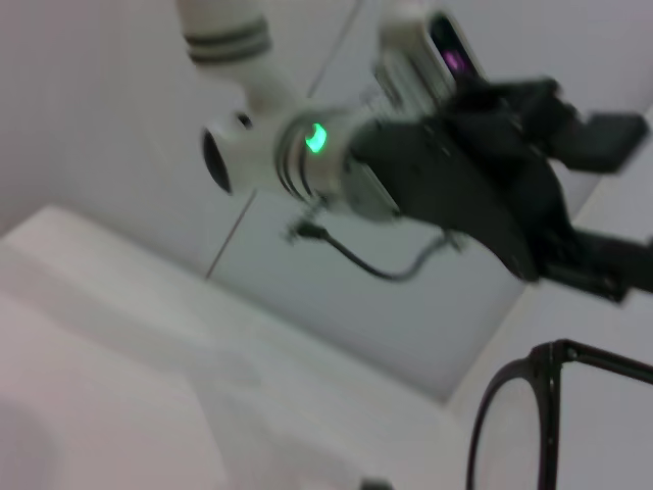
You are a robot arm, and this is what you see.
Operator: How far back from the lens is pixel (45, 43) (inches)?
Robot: Approximately 25.8 in.
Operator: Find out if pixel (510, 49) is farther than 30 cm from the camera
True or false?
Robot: True.
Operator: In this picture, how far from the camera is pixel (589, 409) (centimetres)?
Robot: Approximately 64.0 cm.
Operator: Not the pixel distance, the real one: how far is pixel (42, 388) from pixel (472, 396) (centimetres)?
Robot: Approximately 57.4 cm.
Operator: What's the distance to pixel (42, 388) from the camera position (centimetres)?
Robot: Approximately 38.8 cm.
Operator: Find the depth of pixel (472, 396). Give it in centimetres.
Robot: Approximately 81.7 cm.
